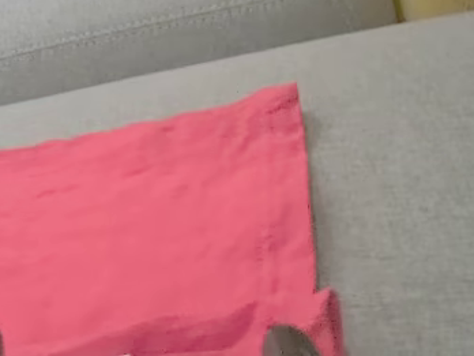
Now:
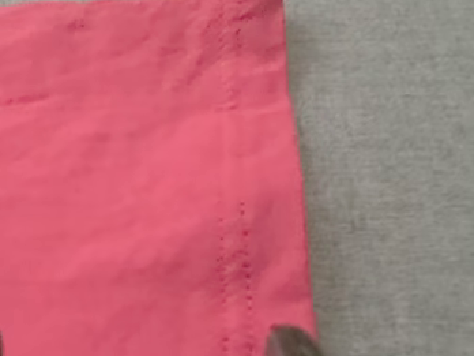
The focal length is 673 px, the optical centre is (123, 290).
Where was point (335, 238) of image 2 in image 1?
out of view
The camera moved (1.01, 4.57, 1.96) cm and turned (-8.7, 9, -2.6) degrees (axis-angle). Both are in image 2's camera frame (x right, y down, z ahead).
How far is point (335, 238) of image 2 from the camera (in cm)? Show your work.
Match in image 1: out of view, so can't triangulate
Estimated depth ≈ 15.0 cm
